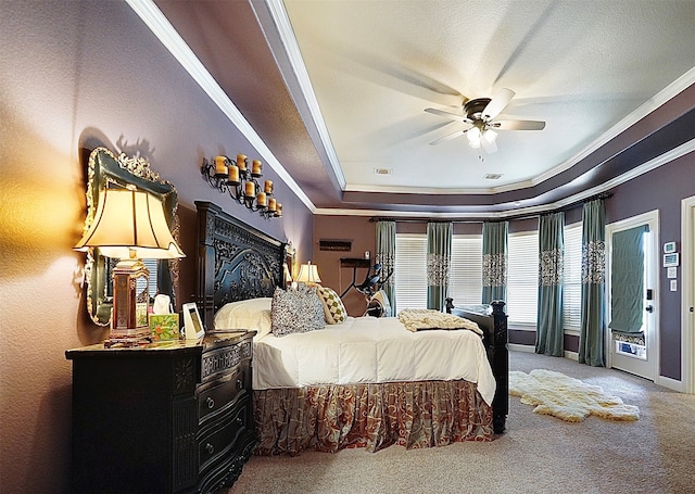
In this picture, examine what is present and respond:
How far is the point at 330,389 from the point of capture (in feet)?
9.71

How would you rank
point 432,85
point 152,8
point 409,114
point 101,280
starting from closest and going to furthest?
point 101,280
point 152,8
point 432,85
point 409,114

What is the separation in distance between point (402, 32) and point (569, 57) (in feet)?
4.39

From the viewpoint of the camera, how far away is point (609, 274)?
5930 millimetres

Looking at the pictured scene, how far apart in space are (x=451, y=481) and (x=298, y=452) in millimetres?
1025

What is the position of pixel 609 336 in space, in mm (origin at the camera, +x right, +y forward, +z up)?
(3672, 5887, -1247)

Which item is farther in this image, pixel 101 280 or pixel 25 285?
pixel 101 280

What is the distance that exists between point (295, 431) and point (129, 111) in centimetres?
222

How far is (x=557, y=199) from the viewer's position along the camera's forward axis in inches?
277

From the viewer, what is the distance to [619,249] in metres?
5.72

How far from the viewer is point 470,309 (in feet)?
13.8

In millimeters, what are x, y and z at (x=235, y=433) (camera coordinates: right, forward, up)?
(-640, 2393, -1063)

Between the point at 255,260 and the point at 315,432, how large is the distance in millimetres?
1788

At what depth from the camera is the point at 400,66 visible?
3.37m

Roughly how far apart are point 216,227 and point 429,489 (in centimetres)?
217

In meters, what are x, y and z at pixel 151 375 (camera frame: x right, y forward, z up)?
(-0.79, 1.70, -0.52)

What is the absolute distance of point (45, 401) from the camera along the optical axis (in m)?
1.56

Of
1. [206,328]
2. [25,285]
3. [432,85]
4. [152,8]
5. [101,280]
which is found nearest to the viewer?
[25,285]

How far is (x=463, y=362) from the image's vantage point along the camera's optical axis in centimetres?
308

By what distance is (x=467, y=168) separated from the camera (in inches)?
251

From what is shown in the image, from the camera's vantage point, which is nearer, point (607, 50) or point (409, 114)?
point (607, 50)

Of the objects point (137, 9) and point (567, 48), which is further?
point (567, 48)

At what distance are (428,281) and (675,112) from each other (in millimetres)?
4973
